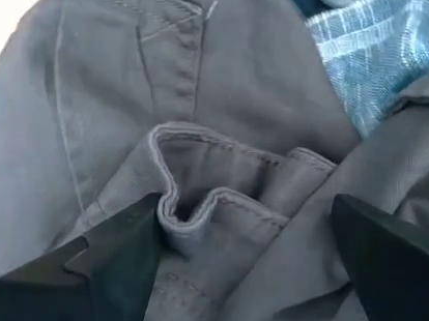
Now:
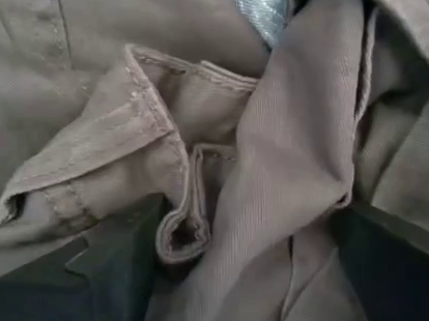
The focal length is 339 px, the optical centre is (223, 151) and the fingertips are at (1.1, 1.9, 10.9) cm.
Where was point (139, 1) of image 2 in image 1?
[266, 96]
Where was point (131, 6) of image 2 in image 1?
[257, 98]
